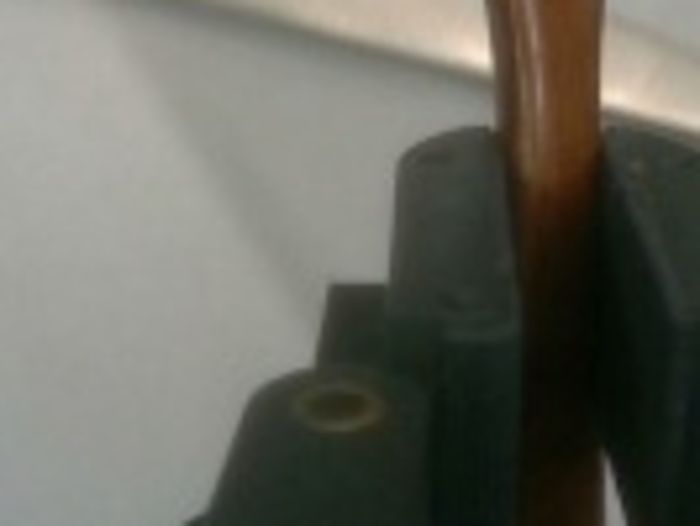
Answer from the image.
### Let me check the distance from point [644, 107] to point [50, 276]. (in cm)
Approximately 9.9 cm.

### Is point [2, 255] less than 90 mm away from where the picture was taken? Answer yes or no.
No.

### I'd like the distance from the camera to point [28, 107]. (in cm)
Approximately 19.4 cm.

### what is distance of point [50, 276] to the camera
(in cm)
Approximately 18.8 cm.

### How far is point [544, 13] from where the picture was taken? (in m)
Approximately 0.084 m.

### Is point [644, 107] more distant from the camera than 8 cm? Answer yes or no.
Yes.

